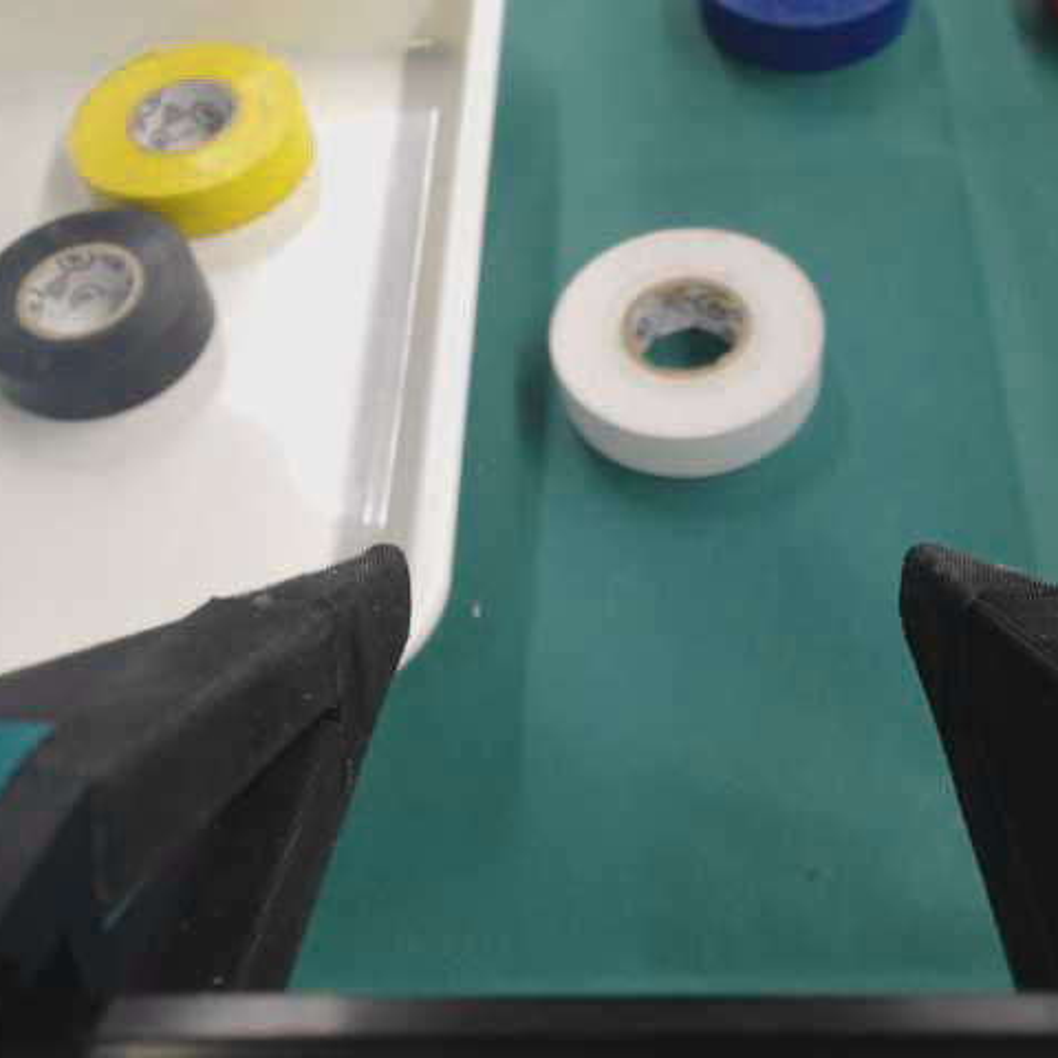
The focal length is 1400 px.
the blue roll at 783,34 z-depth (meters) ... 0.459
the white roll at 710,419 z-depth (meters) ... 0.371
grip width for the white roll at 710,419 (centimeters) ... 7.4
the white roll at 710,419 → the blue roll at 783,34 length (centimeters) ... 16.2
